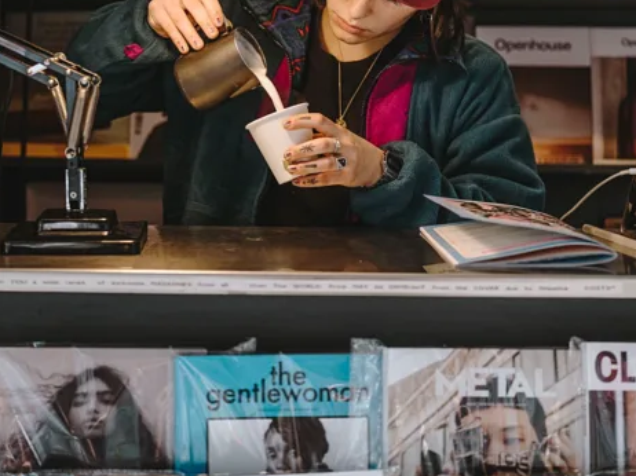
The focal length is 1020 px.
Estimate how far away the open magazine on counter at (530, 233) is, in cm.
116.0
